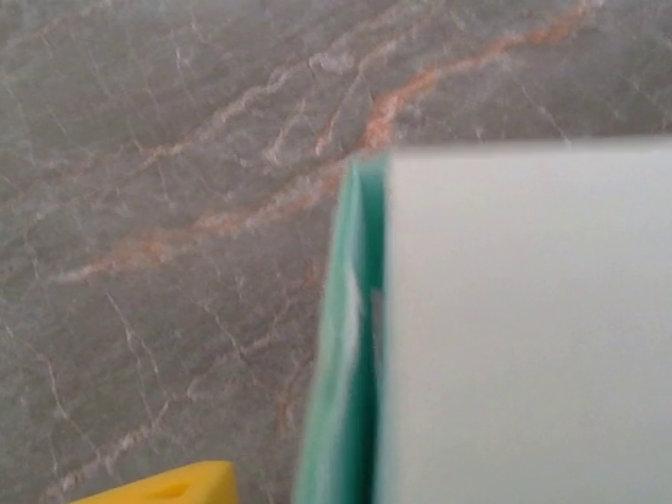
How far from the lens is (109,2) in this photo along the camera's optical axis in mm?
197

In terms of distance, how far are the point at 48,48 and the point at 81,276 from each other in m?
0.09

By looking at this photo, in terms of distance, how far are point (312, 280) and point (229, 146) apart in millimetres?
50

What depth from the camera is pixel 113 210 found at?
16.3 centimetres

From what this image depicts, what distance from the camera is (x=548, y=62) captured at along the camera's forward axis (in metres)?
0.17

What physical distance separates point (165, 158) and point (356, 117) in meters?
0.06

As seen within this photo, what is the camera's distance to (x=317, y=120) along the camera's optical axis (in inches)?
6.65

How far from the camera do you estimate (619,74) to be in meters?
0.17

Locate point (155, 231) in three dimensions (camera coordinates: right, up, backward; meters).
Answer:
(-0.050, 0.005, -0.158)

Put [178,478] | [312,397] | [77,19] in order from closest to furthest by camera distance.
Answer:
[178,478]
[312,397]
[77,19]

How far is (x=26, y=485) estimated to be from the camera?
0.436 feet

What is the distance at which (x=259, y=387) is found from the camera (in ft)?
0.45

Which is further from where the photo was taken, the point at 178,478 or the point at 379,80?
the point at 379,80

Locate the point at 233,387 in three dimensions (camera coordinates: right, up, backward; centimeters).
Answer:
(-2.5, -3.3, -13.8)

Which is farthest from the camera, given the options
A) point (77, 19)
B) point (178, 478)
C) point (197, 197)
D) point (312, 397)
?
point (77, 19)

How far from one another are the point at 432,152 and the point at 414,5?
0.06 m

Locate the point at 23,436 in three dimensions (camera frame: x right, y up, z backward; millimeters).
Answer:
(-77, -46, -138)

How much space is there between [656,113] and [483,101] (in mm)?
48

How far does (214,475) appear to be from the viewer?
0.270 feet

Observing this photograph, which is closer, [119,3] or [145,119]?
[145,119]

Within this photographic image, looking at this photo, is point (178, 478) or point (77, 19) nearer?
point (178, 478)

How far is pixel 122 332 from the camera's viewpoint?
147 millimetres

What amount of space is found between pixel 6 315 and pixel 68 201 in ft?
0.12
